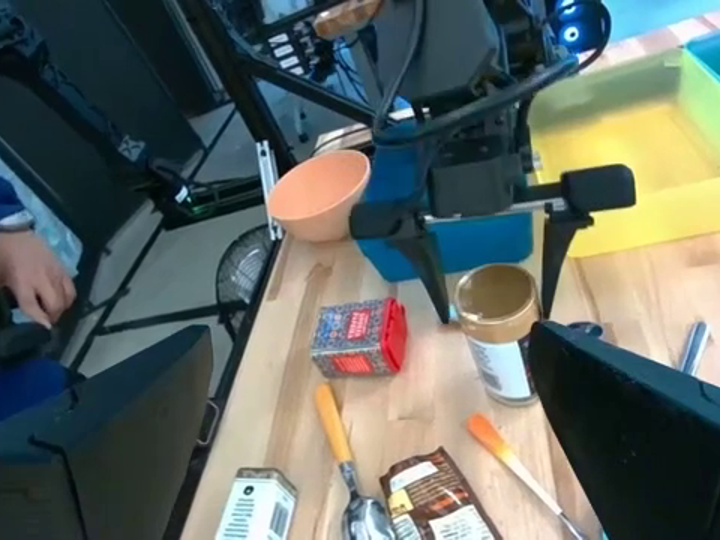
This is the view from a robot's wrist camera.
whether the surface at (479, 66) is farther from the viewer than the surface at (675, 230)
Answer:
no
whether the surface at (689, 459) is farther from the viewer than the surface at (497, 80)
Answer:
no
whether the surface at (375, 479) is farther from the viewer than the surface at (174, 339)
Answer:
yes
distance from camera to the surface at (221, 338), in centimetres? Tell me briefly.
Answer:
Looks like 200.0 centimetres.
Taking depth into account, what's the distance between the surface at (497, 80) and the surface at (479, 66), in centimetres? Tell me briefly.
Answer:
Just about 2.3 centimetres.
